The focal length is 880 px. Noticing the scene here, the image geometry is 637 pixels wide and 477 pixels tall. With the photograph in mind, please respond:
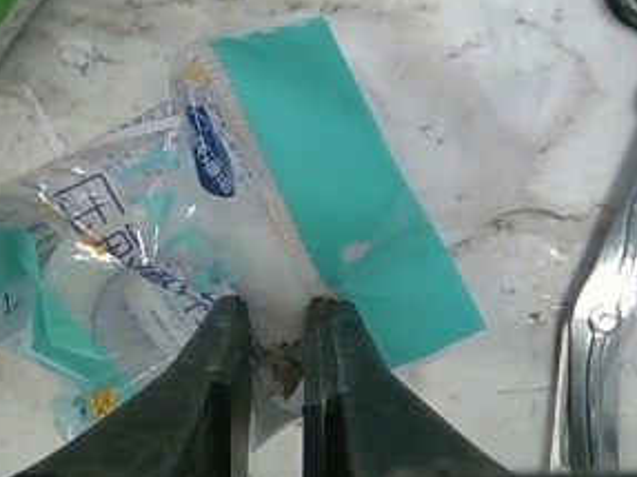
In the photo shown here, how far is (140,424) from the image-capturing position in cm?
9.1

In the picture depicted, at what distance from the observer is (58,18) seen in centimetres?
18.4

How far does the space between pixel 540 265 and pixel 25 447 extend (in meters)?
0.13

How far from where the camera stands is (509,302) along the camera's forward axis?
195 mm

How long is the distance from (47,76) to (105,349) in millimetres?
69

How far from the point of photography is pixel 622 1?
0.17 metres

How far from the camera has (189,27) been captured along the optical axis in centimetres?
18.2

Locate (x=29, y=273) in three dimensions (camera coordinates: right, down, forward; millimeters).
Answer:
(-48, 6, 147)

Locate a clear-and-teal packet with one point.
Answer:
(189, 216)

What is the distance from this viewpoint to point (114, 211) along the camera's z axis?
0.451 feet

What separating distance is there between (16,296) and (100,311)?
0.60 inches

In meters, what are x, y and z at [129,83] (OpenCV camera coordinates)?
(-0.040, -0.033, 0.187)

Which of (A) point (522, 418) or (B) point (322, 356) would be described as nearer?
(B) point (322, 356)

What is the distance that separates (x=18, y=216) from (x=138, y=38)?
58 millimetres

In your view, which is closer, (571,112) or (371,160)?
(371,160)

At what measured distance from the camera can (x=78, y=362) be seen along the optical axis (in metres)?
0.15

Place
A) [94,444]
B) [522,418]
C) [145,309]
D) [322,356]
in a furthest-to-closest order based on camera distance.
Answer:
1. [522,418]
2. [145,309]
3. [322,356]
4. [94,444]

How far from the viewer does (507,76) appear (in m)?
0.18
